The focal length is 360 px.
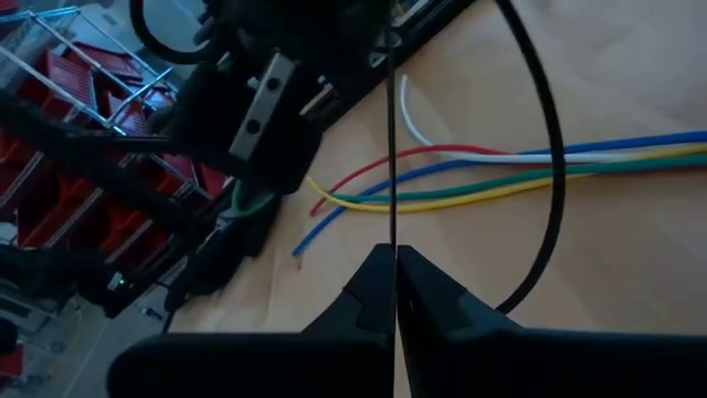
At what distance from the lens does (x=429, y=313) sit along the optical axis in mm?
67

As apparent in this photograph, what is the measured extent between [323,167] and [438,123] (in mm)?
156

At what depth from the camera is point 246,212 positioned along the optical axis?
424 mm

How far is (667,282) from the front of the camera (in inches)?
5.45

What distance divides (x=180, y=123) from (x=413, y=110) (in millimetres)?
253

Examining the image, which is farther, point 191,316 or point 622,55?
point 191,316

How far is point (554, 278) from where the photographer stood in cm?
17.0

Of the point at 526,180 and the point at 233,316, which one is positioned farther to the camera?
the point at 233,316

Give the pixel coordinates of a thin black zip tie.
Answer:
(390, 133)

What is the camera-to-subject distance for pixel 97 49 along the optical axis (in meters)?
2.296

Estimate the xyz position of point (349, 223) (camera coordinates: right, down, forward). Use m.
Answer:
(-0.007, 0.021, 0.321)

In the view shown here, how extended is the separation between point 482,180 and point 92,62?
266.9 cm

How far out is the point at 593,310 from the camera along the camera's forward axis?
15.2 centimetres

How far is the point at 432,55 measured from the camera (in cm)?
41.6

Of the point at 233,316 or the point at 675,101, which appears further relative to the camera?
the point at 233,316

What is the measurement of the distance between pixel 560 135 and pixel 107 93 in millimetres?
2551

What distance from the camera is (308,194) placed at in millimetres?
411

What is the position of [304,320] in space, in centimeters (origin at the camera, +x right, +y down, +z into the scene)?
(-4.1, 9.3, 27.9)
